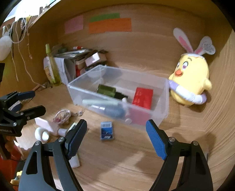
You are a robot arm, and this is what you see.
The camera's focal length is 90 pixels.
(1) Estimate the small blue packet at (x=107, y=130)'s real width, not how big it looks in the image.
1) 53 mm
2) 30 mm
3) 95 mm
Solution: 2) 30 mm
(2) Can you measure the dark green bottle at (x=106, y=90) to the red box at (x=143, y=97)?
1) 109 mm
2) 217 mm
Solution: 1) 109 mm
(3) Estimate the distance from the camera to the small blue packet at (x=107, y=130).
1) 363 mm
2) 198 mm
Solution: 2) 198 mm
